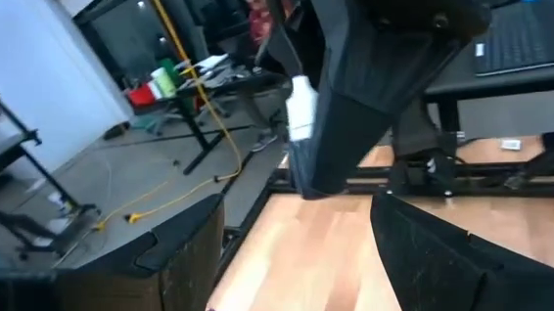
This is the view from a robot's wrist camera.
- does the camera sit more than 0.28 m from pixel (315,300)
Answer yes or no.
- Yes.
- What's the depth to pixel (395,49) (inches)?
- Estimated at 4.3 in.
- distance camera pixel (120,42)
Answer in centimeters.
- 461.9 cm or so.
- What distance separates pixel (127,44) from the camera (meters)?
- I'd estimate 4.596 m.
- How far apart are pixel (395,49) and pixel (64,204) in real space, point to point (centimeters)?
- About 379.5 cm, straight-line.
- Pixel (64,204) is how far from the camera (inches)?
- It's roughly 124.1 in from the lens.
